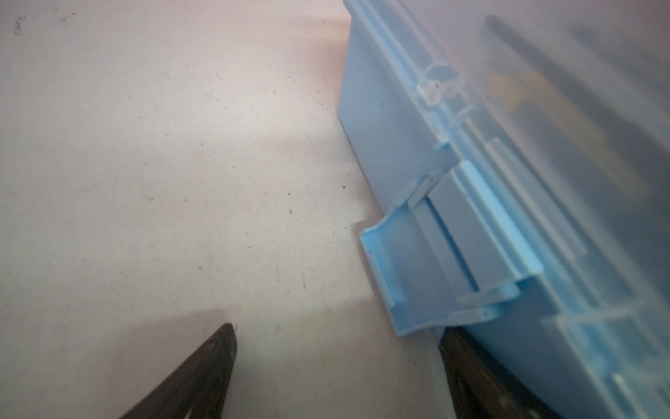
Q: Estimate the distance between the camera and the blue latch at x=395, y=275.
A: 11.6cm.
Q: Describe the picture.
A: A close-up shows a blue plastic box with a clear lid and an open latch on a pale, speckled surface, with two dark gripper fingertips at the bottom edge.
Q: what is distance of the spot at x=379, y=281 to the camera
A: 11.8cm.
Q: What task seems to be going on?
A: Opening or closing a box's latch
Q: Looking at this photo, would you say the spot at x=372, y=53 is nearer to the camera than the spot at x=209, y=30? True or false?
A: True.
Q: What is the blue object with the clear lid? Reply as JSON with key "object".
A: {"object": "plastic storage box"}
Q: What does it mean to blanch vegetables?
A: Boil briefly, then cool in ice water
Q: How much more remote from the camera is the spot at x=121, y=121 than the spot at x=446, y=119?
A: 5.8cm.
